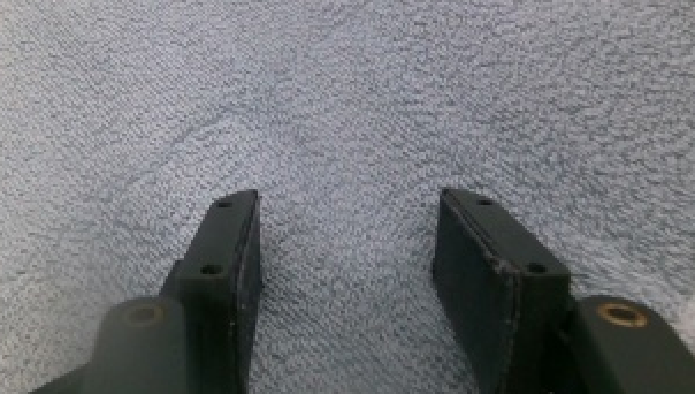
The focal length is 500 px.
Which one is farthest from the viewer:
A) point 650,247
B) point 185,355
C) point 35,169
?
point 35,169

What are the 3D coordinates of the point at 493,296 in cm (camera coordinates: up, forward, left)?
(-1.5, 7.8, -2.2)

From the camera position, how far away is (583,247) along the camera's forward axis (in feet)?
0.348

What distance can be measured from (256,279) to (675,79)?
0.126m

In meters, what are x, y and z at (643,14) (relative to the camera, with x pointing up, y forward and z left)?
(0.053, 0.153, -0.086)

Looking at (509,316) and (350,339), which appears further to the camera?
(350,339)

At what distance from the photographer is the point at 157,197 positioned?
0.130 metres

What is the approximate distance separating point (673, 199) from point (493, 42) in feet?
0.211

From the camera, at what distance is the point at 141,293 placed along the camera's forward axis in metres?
0.117

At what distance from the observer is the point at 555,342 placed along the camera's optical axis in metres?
0.073

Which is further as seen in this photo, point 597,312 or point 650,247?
point 650,247

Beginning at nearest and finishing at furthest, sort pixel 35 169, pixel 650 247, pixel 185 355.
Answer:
pixel 185 355 → pixel 650 247 → pixel 35 169

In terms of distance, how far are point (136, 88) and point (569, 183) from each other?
12.8 centimetres

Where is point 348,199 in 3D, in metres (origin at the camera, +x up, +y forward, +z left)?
(-0.001, 0.121, 0.000)

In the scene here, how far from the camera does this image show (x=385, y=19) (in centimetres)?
16.0

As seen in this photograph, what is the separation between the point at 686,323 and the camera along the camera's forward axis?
0.097 metres

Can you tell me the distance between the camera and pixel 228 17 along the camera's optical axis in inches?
6.59

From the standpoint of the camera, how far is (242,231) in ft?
0.288

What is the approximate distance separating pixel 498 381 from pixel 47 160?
13.9 centimetres

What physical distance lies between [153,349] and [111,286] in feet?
0.221

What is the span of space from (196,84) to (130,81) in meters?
0.024

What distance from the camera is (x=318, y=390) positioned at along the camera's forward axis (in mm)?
116
